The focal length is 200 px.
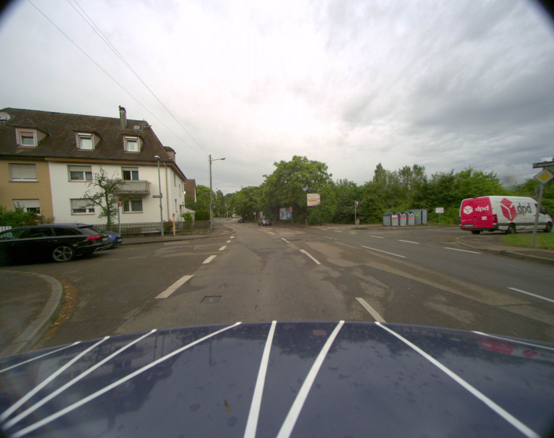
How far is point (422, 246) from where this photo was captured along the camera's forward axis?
10486mm

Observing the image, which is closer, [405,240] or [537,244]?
[537,244]

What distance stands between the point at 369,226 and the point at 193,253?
22.2 m

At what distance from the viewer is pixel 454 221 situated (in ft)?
77.4

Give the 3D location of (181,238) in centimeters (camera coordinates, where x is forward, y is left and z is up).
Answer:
(1521, 727, -149)

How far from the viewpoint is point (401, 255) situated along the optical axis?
8232 millimetres

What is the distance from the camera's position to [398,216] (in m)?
23.6

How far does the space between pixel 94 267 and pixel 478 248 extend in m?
16.0

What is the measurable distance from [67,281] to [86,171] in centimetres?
1693

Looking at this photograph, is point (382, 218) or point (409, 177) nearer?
point (382, 218)

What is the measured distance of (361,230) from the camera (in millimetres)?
21061

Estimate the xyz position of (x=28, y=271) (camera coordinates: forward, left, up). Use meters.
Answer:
(7.03, 8.86, -1.86)

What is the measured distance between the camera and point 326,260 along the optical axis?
292 inches

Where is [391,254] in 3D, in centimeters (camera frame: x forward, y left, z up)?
(841, -479, -148)

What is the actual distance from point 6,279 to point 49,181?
652 inches

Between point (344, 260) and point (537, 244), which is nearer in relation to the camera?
point (344, 260)

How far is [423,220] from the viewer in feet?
78.3

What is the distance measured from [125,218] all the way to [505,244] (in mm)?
26077

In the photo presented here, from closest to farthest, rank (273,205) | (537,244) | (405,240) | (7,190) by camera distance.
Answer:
(537,244), (405,240), (7,190), (273,205)

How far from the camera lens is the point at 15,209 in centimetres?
1602

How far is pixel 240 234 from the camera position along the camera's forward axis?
19.4 meters

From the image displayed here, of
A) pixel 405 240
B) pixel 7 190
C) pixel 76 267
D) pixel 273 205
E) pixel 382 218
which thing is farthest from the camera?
pixel 273 205

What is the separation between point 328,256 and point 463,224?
1277 cm
